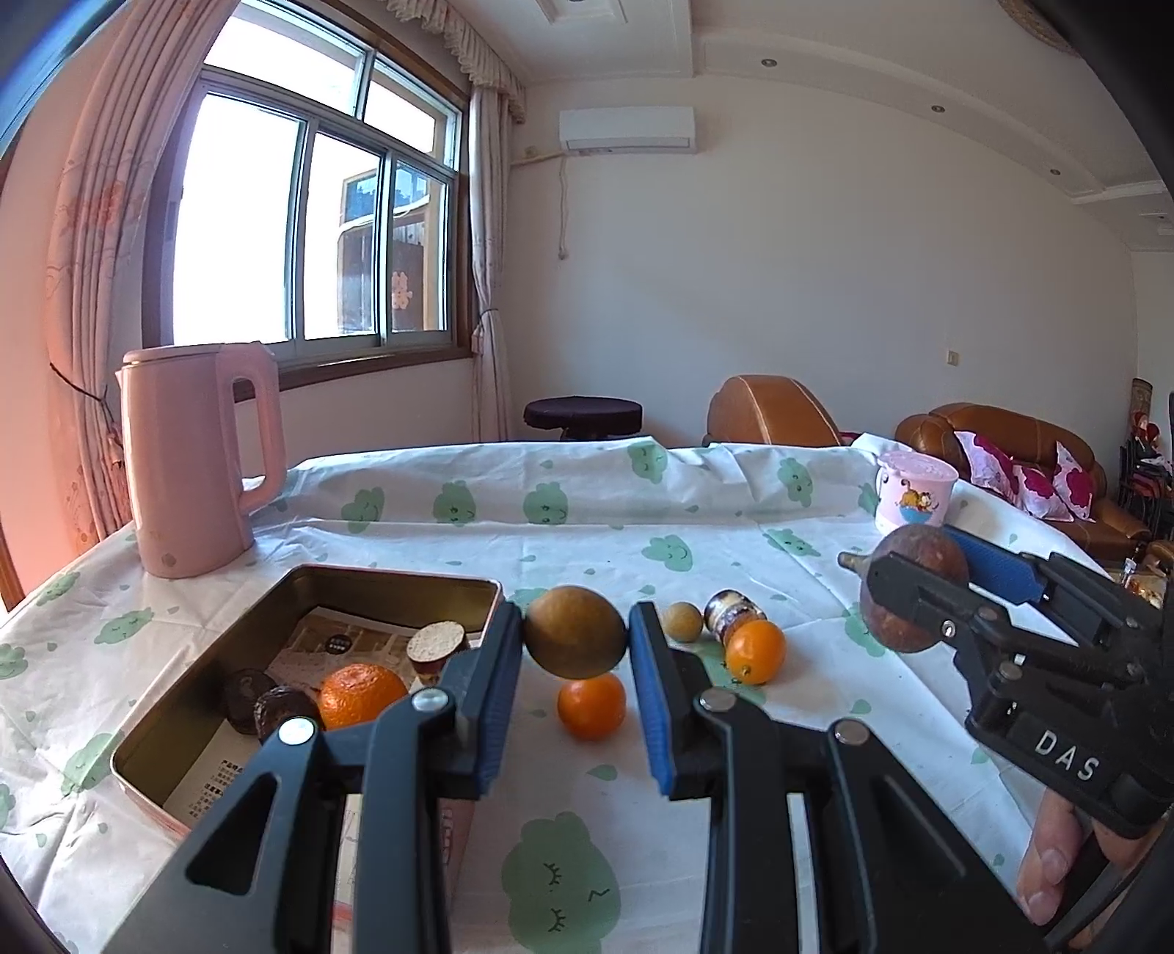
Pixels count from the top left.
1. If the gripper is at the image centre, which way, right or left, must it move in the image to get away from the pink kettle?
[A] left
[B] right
[B] right
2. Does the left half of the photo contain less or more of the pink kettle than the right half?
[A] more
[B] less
[A] more
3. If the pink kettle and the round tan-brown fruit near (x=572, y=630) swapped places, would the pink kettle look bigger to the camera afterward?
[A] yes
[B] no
[A] yes
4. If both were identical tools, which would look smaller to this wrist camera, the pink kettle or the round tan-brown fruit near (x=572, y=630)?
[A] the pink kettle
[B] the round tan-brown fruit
[A] the pink kettle
